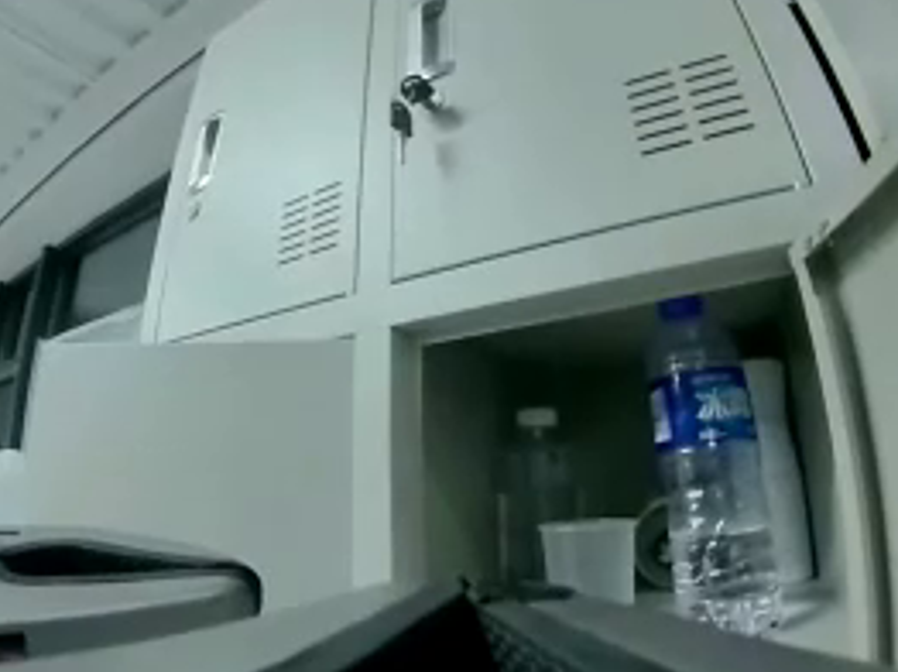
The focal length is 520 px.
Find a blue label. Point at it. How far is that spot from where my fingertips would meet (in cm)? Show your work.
Where the fingertips would meet: at (431, 571), depth: about 10.7 cm
Blue label: at (704, 409), depth: about 30.1 cm
Forward = object depth - fingertip depth = 30.1 - 10.7 = 19.4 cm
Right of the fingertips: about 15.6 cm
Down from the fingertips: about -0.3 cm
Total distance = sqrt(forward^2 + right^2 + down^2) = sqrt(19.4^2 + 15.6^2 + (-0.3)^2) = 24.9 cm
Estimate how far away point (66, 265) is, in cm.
263.8
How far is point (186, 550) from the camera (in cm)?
17.4
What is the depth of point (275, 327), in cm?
39.2
